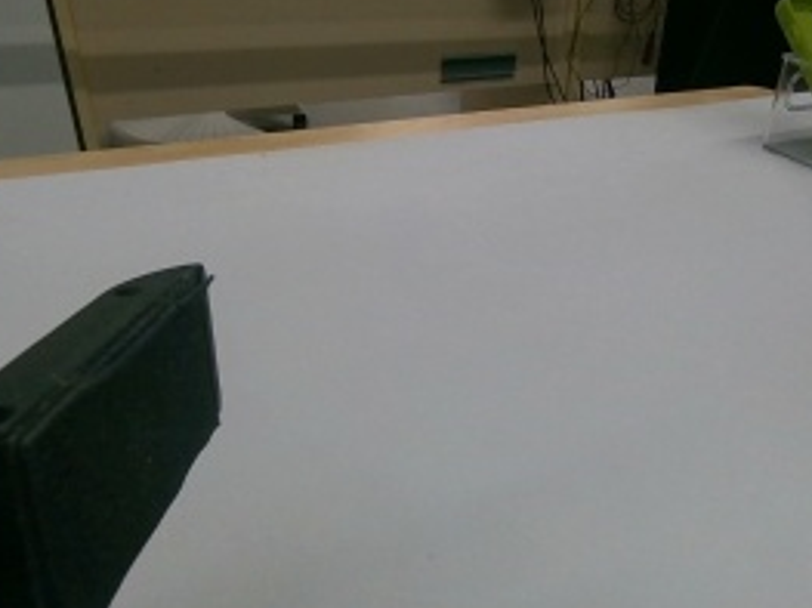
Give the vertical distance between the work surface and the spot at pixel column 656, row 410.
Its height is 0.0 cm.
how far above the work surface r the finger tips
I'd estimate 11.0 cm.
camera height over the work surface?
The camera is at 16.9 cm.
